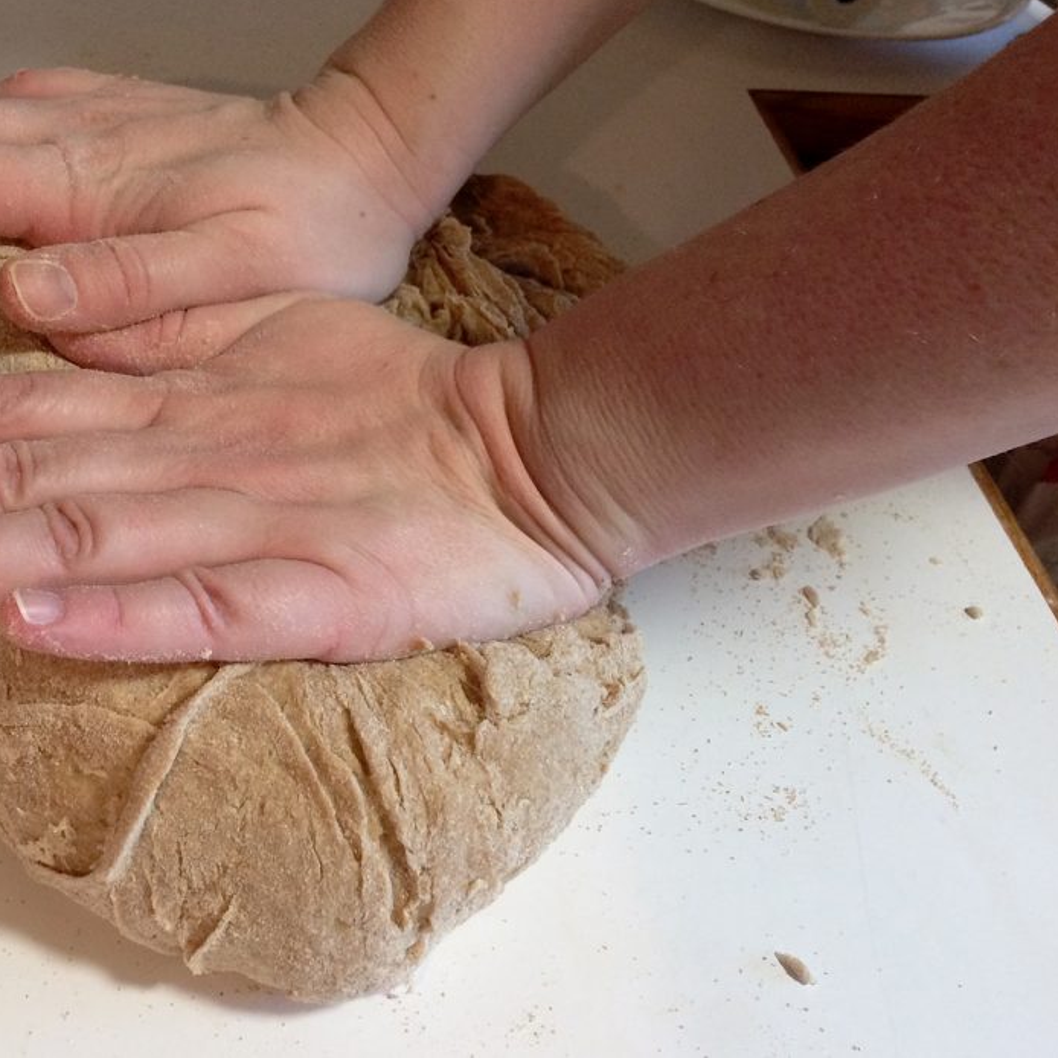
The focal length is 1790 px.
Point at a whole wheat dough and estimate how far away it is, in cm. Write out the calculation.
Pixel: (276, 747)
Opposite edges: (14, 247), (389, 985)
Size in the image = sqrt((389 - 14)^2 + (985 - 247)^2) = 828 px
True size: about 17.0 cm
Distance = focal length * true size / size in the image = 1790 * 17.0 / 828 = 36.8 cm
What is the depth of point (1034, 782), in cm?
44.0
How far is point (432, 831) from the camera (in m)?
0.362
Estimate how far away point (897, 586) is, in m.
0.473
